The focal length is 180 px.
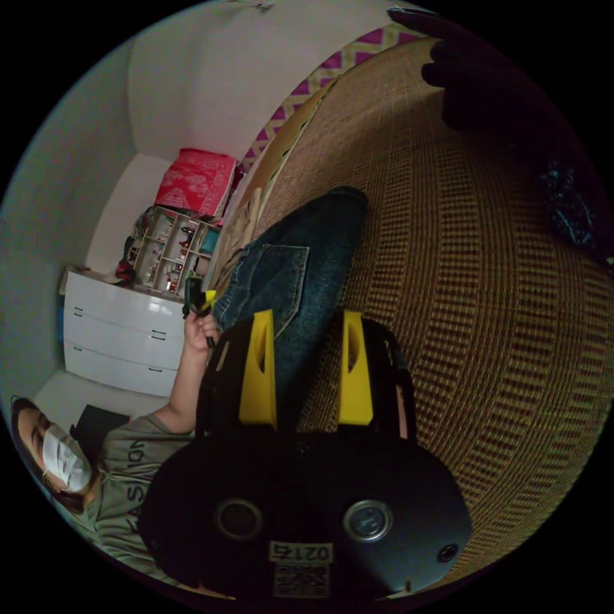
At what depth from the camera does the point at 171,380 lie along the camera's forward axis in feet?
8.092

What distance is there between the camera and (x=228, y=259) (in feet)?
3.075
